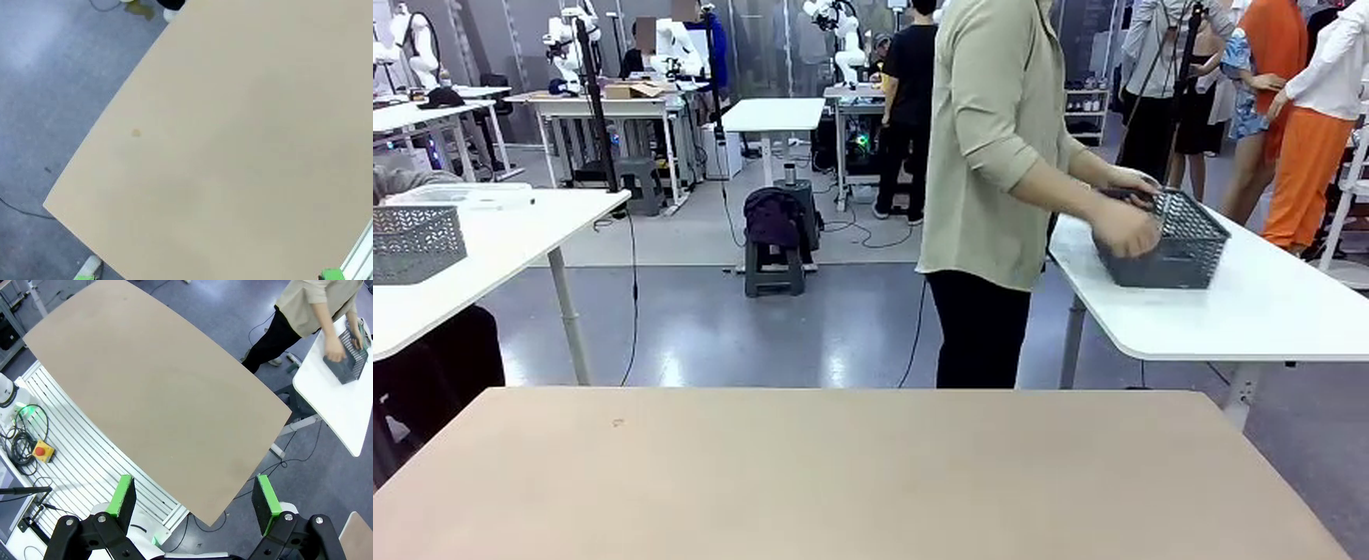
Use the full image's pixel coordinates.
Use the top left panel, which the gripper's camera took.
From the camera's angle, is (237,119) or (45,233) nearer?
(237,119)

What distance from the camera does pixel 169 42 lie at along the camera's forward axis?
0.88 m

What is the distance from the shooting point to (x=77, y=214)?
820 mm

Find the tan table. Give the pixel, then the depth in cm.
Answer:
[275,126], 75.7 cm

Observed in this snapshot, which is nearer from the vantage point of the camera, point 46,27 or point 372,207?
point 372,207

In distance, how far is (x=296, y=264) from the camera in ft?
2.20

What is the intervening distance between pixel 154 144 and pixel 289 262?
1.188 ft

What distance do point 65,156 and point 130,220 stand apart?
48.86 inches

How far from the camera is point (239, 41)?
0.83 m

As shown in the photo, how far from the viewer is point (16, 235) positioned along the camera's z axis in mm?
1879

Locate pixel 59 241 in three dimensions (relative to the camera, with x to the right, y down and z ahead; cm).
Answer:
(-63.1, 49.1, 180.0)

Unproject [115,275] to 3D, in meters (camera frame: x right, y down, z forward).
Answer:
(-0.327, 0.609, 1.676)

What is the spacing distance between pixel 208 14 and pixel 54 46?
1.53 m

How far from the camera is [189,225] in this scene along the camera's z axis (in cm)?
74.7

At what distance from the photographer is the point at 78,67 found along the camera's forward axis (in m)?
2.05

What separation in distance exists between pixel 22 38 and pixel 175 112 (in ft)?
6.03

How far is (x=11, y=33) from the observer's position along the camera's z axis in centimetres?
229.9

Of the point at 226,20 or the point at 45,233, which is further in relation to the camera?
the point at 45,233
